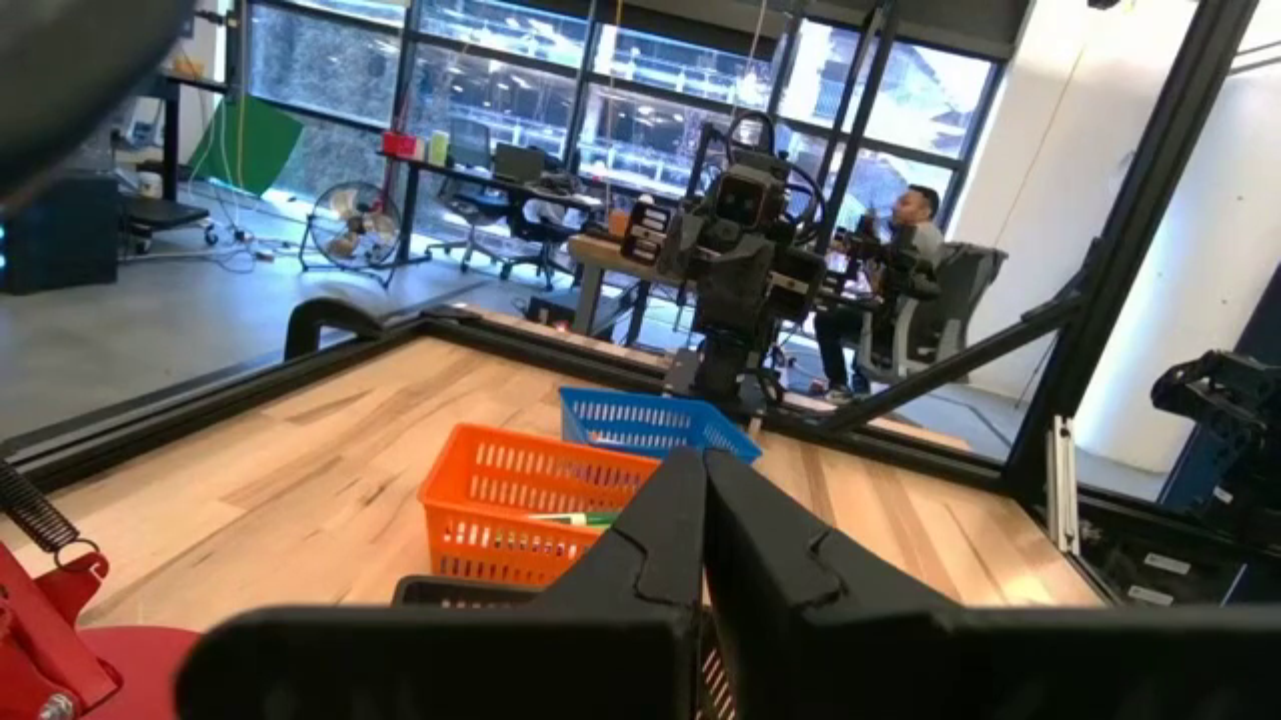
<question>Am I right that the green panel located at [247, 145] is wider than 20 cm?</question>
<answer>Yep</answer>
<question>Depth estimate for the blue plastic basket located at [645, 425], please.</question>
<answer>60.5 cm</answer>
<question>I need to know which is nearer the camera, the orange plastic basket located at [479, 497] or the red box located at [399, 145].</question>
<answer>The orange plastic basket</answer>
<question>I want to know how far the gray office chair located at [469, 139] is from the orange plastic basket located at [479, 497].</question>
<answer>404.1 cm</answer>
